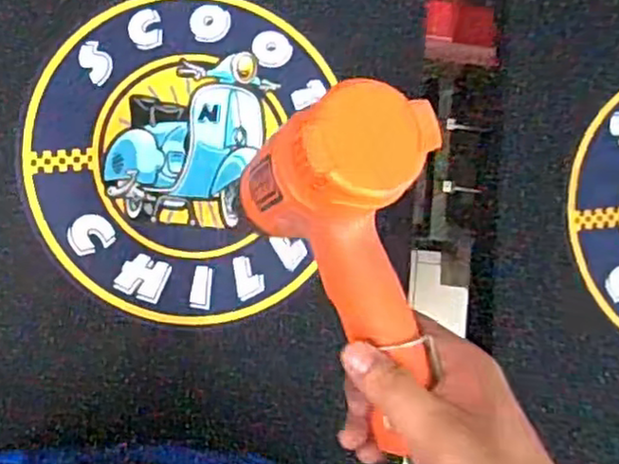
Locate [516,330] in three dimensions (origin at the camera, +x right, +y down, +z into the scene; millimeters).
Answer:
(177, 87, 681)

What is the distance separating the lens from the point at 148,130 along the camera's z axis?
0.523 m

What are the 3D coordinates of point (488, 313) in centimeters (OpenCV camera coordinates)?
(15.5, 7.3, 68.6)

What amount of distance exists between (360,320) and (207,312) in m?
0.196

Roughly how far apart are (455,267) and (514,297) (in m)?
0.055

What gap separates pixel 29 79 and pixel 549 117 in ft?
1.495

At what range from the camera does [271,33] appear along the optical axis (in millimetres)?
560

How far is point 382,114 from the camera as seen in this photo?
342 mm

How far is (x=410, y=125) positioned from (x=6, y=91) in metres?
0.313

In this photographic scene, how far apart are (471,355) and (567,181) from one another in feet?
1.119

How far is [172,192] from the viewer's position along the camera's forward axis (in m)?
0.532

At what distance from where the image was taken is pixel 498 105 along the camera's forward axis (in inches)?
26.71

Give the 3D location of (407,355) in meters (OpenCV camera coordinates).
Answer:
(0.045, 0.061, 0.367)

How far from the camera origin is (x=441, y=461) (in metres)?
0.334

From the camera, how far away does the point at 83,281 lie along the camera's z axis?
511mm

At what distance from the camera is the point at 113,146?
513 mm

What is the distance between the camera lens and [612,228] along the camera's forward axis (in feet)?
2.232

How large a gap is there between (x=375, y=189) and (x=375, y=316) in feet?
0.229
